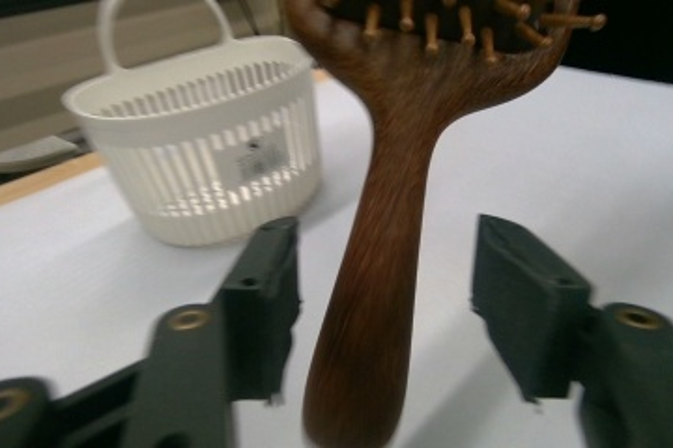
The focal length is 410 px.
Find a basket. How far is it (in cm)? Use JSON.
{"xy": [199, 126], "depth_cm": 22.7}
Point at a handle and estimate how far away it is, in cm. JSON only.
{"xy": [105, 42], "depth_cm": 27.1}
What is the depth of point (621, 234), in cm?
25.5
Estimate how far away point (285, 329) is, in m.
0.081
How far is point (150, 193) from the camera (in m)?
0.254
